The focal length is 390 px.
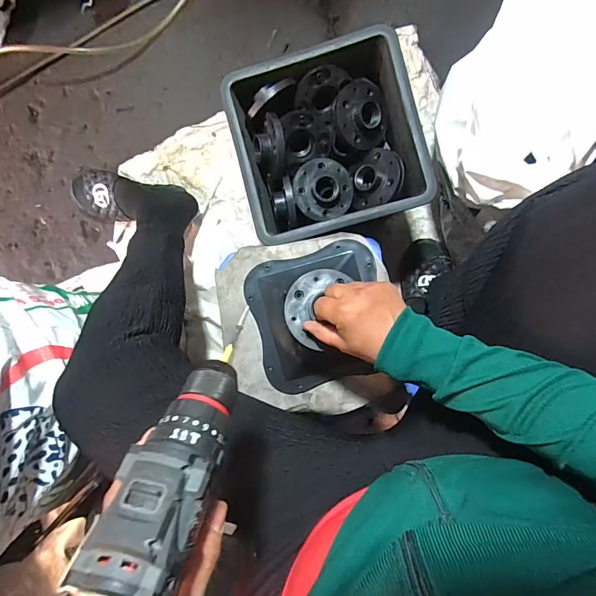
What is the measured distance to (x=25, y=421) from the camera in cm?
48.3

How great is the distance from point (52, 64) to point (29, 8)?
10.9 centimetres

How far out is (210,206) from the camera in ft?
2.58

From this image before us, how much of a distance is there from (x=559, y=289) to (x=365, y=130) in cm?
36.4

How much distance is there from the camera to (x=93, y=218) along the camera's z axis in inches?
33.00

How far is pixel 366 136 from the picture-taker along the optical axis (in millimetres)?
598

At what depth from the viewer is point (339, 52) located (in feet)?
1.83

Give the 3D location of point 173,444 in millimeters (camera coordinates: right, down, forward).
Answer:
(-76, 89, 235)

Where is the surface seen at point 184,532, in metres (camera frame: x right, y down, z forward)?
(-0.062, 0.128, 0.211)

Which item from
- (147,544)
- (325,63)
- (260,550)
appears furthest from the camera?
(325,63)

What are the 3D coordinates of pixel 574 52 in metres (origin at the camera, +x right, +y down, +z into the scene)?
(0.355, -0.316, 0.498)

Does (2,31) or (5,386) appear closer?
(5,386)

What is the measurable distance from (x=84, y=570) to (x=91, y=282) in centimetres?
73.3

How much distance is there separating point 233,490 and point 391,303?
0.845 feet

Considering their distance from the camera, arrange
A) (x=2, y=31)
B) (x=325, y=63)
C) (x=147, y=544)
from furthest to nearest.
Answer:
(x=2, y=31), (x=325, y=63), (x=147, y=544)

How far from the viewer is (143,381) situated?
46.5 centimetres

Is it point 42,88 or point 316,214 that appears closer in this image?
point 316,214

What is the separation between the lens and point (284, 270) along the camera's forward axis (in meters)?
0.54

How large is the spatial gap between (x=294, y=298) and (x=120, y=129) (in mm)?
636

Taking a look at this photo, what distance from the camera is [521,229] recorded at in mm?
414

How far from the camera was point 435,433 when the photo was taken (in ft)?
1.40

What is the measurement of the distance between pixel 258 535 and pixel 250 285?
30.1 centimetres
